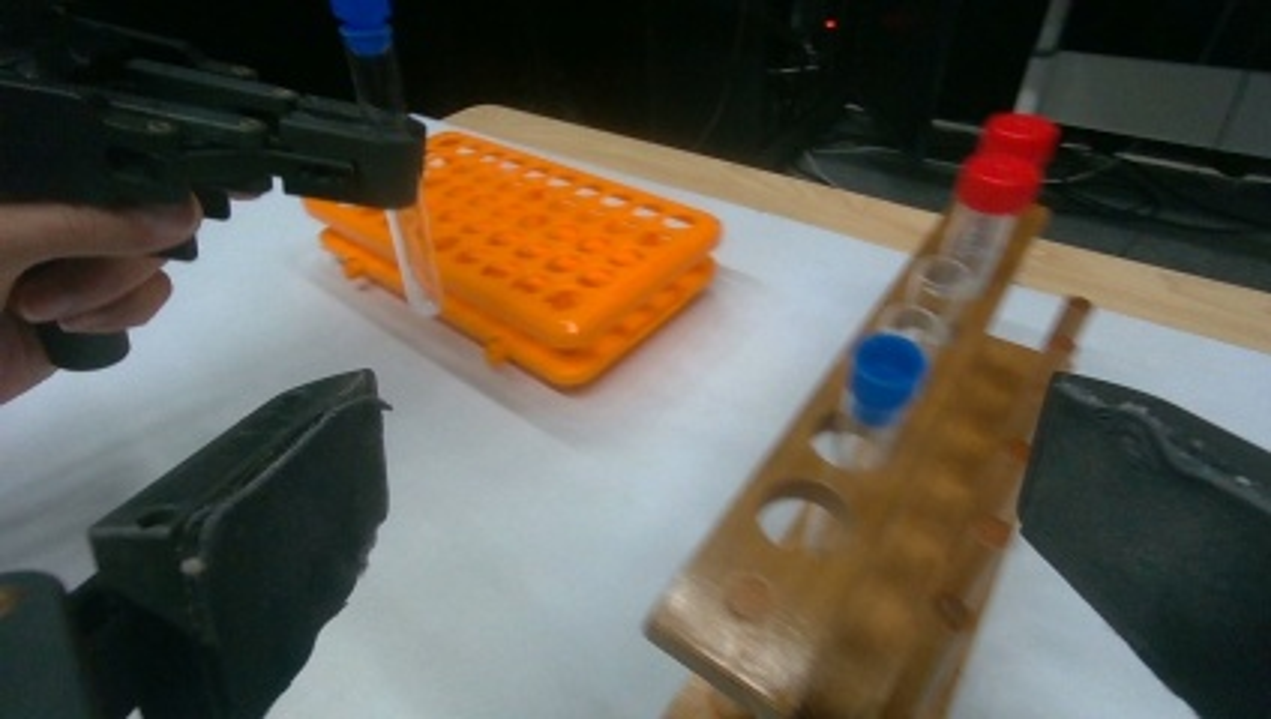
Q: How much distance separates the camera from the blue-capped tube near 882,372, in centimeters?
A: 14.8 centimeters
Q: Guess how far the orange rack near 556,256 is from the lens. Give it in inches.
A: 13.0 inches
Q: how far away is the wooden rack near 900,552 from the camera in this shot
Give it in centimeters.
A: 22.8 centimeters
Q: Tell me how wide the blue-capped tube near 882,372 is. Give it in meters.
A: 0.015 meters
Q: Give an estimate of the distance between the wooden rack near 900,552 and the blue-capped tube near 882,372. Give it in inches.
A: 4.3 inches
